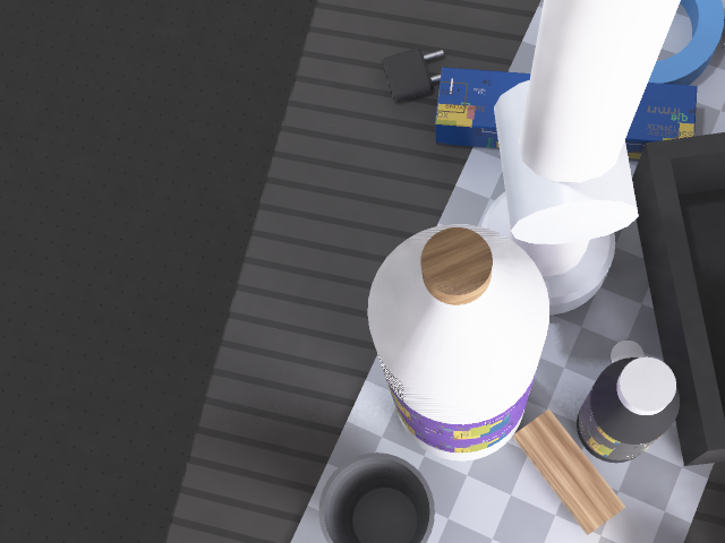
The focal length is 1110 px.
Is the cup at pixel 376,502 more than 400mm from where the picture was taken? yes
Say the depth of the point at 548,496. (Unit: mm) approx. 739mm
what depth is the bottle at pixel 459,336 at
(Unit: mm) approx. 498mm
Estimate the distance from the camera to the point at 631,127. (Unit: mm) approx. 771mm
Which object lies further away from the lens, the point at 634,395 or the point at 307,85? the point at 307,85
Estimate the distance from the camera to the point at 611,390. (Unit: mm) approx. 635mm
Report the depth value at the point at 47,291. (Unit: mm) approx. 1667mm
